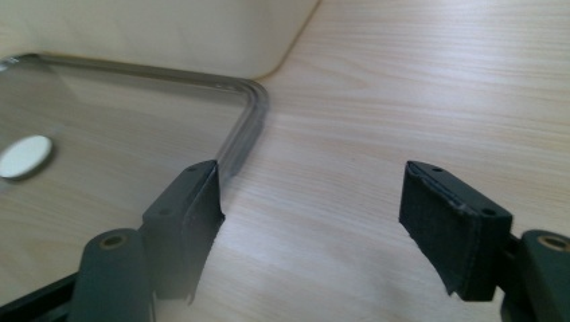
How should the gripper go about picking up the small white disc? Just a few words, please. Grip it gently by its edges.
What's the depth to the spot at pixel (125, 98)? 0.228 metres.
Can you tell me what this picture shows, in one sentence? Two dark gripper fingers are spread apart over a pale wood-grain surface, with a clear, grey-edged item, a small white disc and a large off-white object towards the left.
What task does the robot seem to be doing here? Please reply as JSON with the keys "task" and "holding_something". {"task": "unclear; the gripper is open above a pale wood-grain surface", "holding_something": false}
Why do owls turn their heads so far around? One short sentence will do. Their eyes can barely move in their sockets, so they turn their heads to look around.
